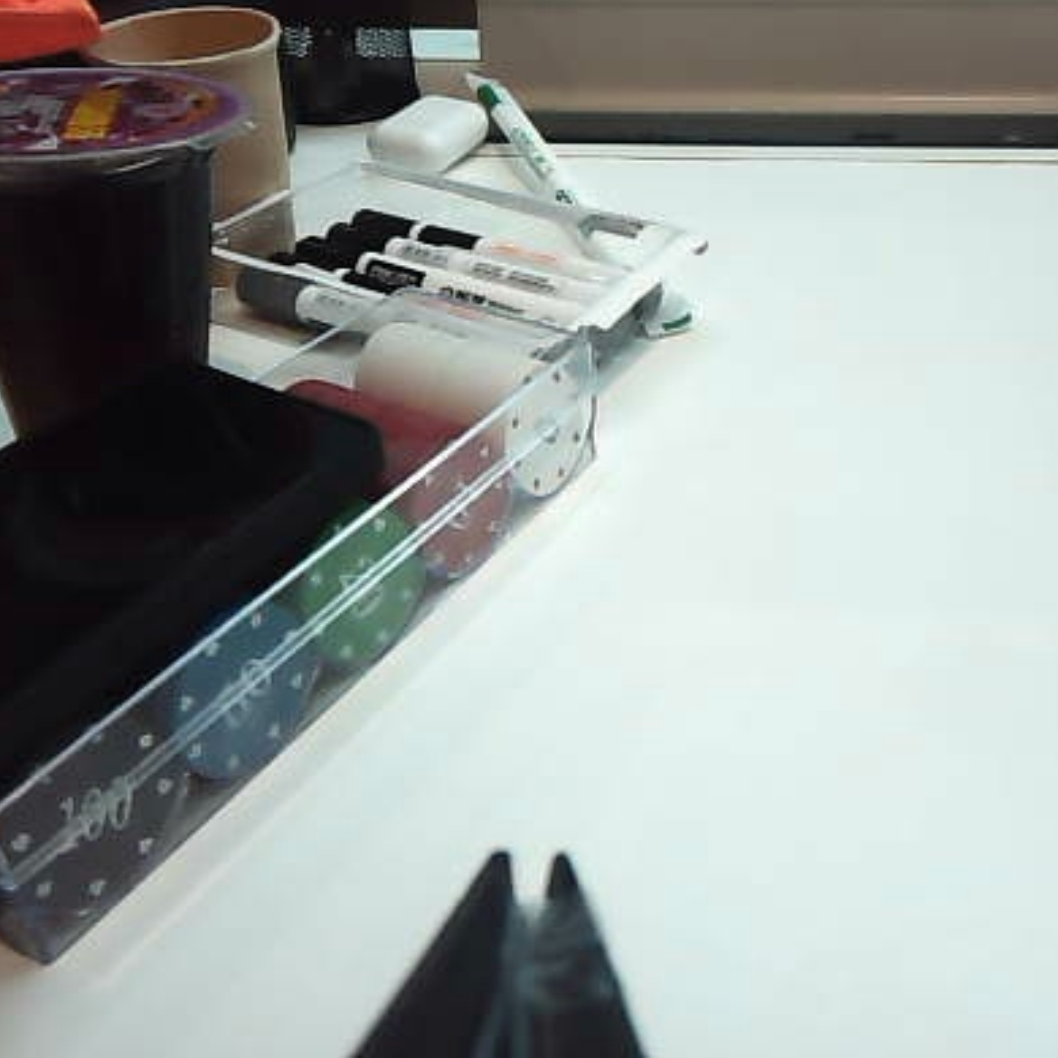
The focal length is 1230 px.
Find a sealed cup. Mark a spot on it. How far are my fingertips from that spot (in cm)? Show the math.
Where the fingertips would meet: pixel (523, 903), depth ≈ 9.5 cm
Sealed cup: pixel (66, 231), depth ≈ 29.5 cm
Ahead = object depth - fingertip depth = 29.5 - 9.5 = 20.0 cm
Right of the fingertips ≈ -12.9 cm
Down from the fingertips ≈ -8.1 cm
Distance = √(ahead² + right² + down²) = √(20.0² + (-12.9)² + (-8.1)²) = 25.1 cm
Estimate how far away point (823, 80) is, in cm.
66.0
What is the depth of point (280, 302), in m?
0.433
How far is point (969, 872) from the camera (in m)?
0.249
